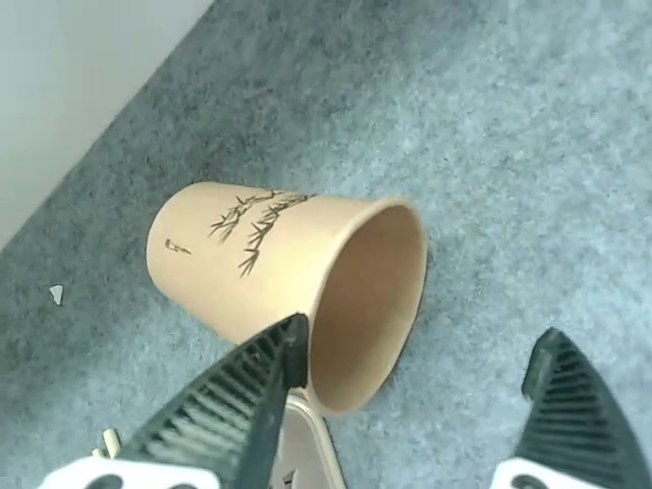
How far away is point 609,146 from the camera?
6.35 inches

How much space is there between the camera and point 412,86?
0.636 feet

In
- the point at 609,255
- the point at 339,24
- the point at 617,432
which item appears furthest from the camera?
the point at 339,24

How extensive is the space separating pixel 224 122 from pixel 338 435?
0.159 m

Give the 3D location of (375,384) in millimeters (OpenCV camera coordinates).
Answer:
(15, 56, 183)

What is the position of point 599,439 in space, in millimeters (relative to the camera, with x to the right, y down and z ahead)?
(47, 35, 83)

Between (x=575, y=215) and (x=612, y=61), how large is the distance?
56 millimetres

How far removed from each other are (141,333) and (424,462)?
15.8 cm

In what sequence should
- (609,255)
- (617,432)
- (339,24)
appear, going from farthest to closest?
(339,24), (609,255), (617,432)

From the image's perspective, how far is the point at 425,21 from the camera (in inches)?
7.61

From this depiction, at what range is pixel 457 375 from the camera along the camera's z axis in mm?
176

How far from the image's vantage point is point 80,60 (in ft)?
0.723

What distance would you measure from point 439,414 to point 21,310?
0.264 metres

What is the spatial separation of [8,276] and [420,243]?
274 mm

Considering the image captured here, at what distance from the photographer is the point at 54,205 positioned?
281mm

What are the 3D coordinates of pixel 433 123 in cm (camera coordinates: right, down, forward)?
(3.9, -5.0, 18.9)

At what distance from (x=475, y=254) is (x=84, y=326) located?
8.70 inches

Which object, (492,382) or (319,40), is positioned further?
(319,40)

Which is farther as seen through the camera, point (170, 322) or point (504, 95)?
point (170, 322)

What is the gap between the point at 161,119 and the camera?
0.827ft

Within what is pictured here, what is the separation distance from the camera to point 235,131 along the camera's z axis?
0.756 feet

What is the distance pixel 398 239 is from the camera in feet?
0.592

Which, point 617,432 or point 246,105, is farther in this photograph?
point 246,105
